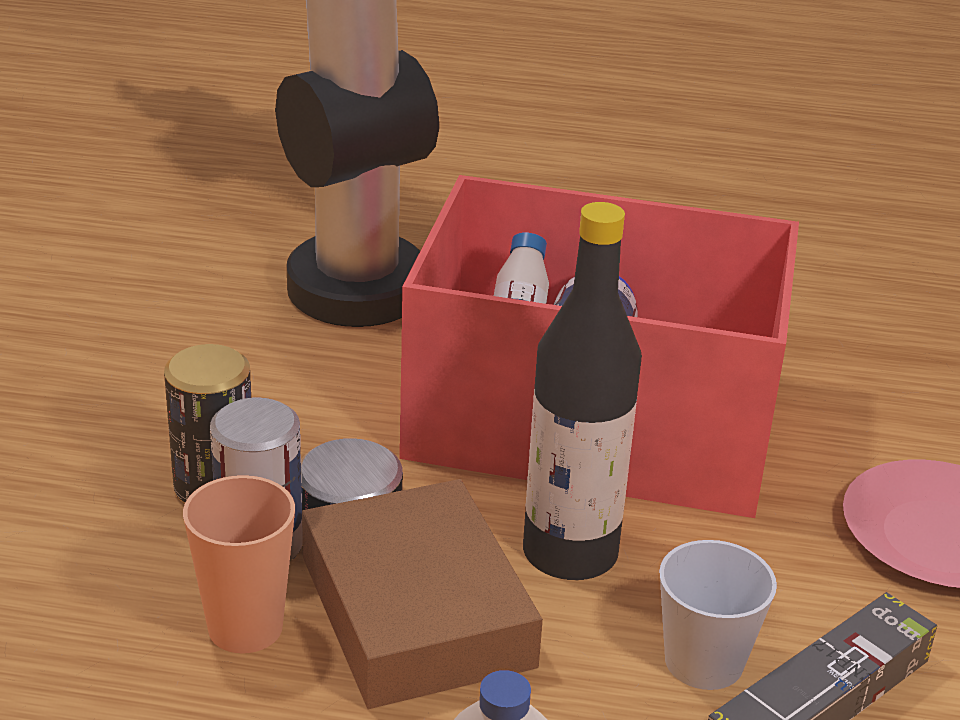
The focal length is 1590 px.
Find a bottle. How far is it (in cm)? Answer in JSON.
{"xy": [583, 414], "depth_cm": 114.3}
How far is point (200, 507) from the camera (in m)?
1.130
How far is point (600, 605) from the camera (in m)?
1.207
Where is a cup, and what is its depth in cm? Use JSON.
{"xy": [241, 569], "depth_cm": 109.3}
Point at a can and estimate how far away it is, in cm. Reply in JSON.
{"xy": [348, 472], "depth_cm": 127.3}
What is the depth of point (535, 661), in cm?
114.3
